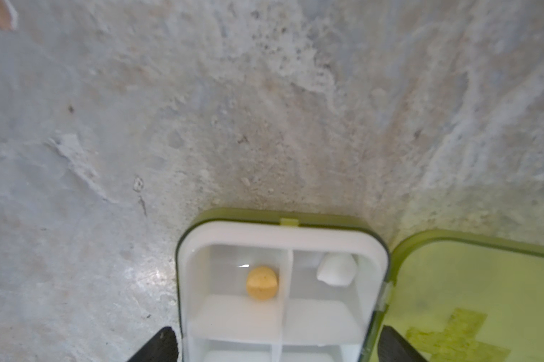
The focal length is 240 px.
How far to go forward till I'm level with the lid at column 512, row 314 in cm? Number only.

0.9

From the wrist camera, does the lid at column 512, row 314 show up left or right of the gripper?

right

